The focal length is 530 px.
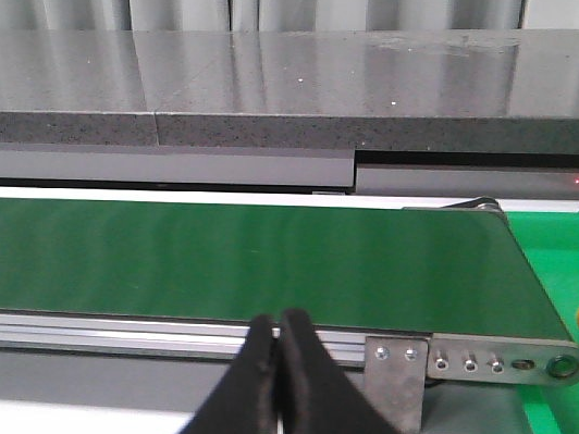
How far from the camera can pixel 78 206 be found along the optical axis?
17.32 inches

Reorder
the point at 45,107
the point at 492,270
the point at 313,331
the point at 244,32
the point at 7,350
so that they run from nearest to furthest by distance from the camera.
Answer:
the point at 313,331
the point at 492,270
the point at 7,350
the point at 45,107
the point at 244,32

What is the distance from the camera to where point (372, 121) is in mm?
568

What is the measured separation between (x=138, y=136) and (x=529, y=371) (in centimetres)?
46.5

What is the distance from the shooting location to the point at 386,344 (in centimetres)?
29.2

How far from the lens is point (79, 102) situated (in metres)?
0.63

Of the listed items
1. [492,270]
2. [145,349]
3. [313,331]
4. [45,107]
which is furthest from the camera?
[45,107]

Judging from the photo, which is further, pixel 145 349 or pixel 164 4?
pixel 164 4

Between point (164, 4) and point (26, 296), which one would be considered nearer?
point (26, 296)

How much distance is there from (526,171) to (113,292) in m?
0.46

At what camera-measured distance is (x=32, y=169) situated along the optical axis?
2.137 feet

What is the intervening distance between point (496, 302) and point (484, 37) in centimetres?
83.5

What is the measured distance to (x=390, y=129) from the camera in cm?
57.0

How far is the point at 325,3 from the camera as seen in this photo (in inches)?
44.09

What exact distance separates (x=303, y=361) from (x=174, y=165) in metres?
0.56

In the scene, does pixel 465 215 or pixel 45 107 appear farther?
pixel 45 107

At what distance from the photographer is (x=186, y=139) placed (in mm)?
597

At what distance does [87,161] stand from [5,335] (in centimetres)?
35.0

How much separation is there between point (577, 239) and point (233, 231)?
314 mm

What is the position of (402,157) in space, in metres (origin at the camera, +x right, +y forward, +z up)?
(0.127, 0.602, 0.068)

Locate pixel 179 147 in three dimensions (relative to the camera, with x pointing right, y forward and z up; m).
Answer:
(-0.128, 0.614, 0.081)

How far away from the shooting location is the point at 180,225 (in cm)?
40.9

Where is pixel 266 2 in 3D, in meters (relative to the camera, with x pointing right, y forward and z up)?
(-0.049, 1.115, 0.450)
